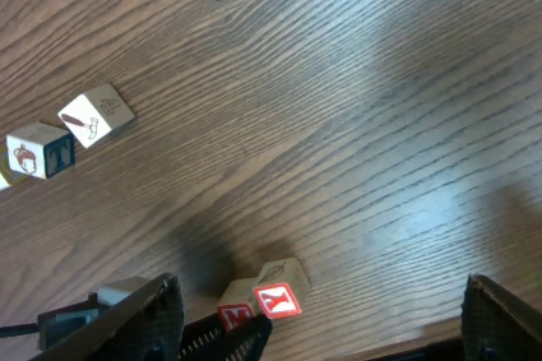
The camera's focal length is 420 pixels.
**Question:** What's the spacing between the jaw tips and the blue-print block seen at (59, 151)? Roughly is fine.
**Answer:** 12 inches.

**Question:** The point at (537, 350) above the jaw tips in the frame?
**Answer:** No.

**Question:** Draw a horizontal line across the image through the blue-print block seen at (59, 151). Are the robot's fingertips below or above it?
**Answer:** Below.

